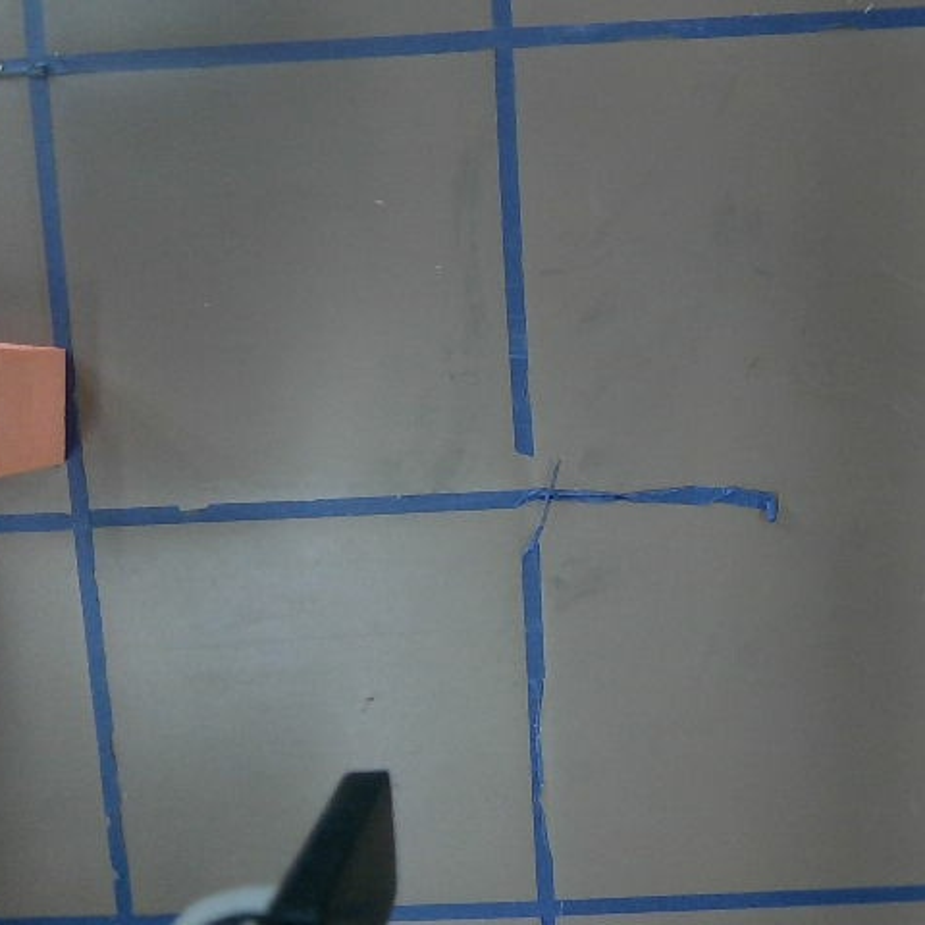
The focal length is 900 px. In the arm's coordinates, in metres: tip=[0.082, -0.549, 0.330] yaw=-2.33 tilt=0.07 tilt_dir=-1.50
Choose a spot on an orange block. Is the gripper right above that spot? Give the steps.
Orange block: at (18, 380)
Going straight down, the gripper lands at: (594, 540)
Gap right in the image ≈ -0.282 m
Gap up in the image ≈ 0.091 m
Image right, in the arm's axes = (cos(yaw), sin(yaw)) = (cos(-2.33), sin(-2.33)) = (-0.688, -0.725)
Image up, in the arm's axes = (-sin(yaw), cos(yaw)) = (0.725, -0.688)
Move = gap right × image right + gap up × image up = -0.282 × (-0.688, -0.725) + 0.091 × (0.725, -0.688) = (0.260, 0.142) m
New position = tip + move = (0.082, -0.549) + (0.260, 0.142) = (0.342, -0.407) m
Length of the move = √(0.260² + 0.142²) = 0.296 m
Lined up (within 0.02 m)? 0.296 ≥ 0.02, so no
